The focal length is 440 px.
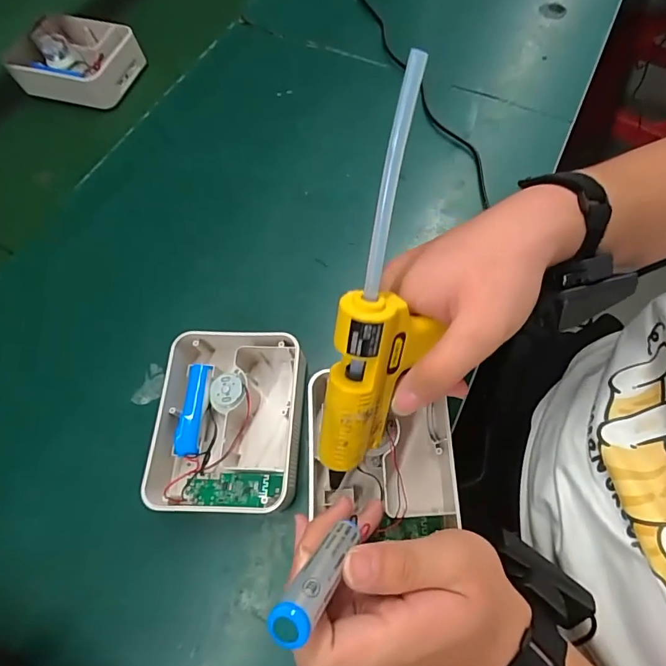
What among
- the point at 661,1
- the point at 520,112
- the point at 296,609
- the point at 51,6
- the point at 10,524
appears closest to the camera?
the point at 296,609

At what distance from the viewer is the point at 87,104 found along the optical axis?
0.541 meters

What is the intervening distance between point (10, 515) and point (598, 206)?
463 millimetres

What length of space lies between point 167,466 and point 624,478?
338 millimetres

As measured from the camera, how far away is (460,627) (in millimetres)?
220

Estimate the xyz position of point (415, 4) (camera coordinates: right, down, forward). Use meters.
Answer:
(0.109, -0.425, 0.549)

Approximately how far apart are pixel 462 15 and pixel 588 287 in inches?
18.04

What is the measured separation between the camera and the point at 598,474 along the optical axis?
0.340m

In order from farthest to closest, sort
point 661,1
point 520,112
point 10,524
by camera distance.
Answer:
1. point 661,1
2. point 520,112
3. point 10,524

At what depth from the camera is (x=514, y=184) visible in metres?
0.544

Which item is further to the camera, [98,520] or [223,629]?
[98,520]

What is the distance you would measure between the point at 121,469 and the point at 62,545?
0.062 m

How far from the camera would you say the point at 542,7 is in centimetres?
53.1

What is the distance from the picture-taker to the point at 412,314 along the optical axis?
257mm

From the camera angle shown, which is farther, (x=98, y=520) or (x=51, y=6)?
(x=51, y=6)

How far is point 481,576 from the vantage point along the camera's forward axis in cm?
24.4

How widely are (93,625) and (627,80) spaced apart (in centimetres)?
158.5

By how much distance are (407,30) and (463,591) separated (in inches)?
23.53

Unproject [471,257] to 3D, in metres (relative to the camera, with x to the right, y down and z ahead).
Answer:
(0.078, -0.042, 0.239)

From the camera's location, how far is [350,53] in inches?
20.88

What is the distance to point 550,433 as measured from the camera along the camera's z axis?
394 millimetres

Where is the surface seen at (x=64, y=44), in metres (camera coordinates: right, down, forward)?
(-0.305, -0.334, 0.531)

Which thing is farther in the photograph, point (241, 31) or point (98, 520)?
point (241, 31)
